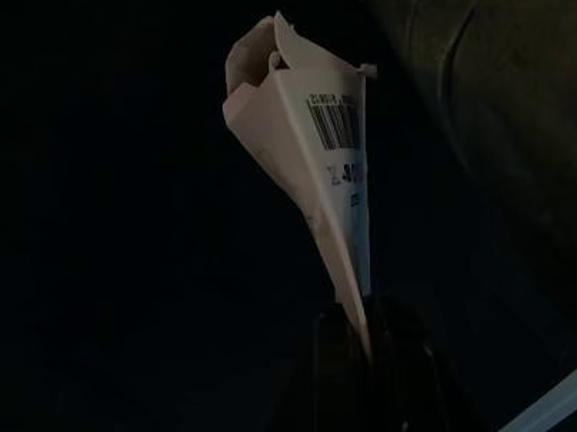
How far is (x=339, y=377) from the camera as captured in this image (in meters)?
0.081

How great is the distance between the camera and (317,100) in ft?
0.355

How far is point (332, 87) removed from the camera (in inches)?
4.36

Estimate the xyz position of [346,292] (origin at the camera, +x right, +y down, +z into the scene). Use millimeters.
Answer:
(10, 13, 98)

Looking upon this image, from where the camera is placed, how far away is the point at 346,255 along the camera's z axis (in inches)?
3.88

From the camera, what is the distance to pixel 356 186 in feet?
0.346

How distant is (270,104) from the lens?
108mm

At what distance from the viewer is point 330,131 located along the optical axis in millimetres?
107

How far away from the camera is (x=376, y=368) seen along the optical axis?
0.084 metres

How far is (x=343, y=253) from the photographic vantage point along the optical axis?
0.324ft
